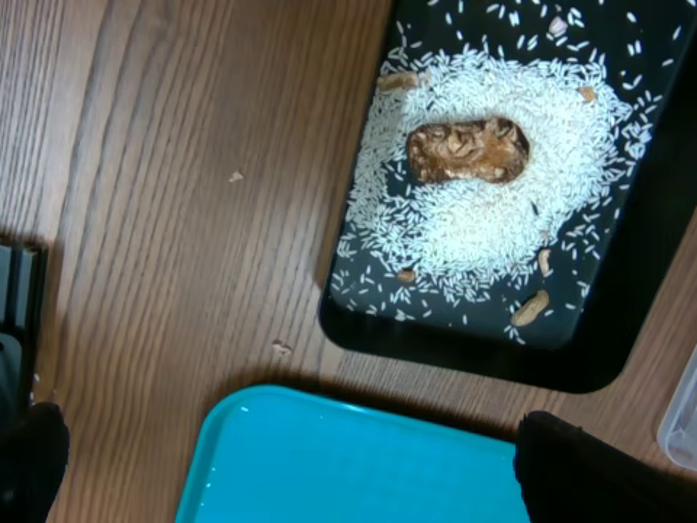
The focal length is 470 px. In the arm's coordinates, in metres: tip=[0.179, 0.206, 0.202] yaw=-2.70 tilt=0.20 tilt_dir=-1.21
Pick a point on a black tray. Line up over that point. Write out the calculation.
Black tray: pixel (574, 361)
Spot straight below the gripper: (288, 231)
Offset right in the picture ≈ 0.188 m
Offset up in the picture ≈ -0.082 m
Picture right, in the arm's axes = (cos(yaw), sin(yaw)) = (cos(-2.70), sin(-2.70)) = (-0.904, -0.427)
Picture up, in the arm's axes = (-sin(yaw), cos(yaw)) = (0.427, -0.904)
Move = offset right · picture right + offset up · picture up = 0.188 · (-0.904, -0.427) + (-0.082) · (0.427, -0.904) = (-0.205, -0.006) m
Goal = tip + move = (0.179, 0.206) + (-0.205, -0.006) = (-0.026, 0.200) m
Length of the move = √((-0.205)² + (-0.006)²) = 0.205 m
Lined up to begin with (within 0.02 m)? 0.205 ≥ 0.02, so no
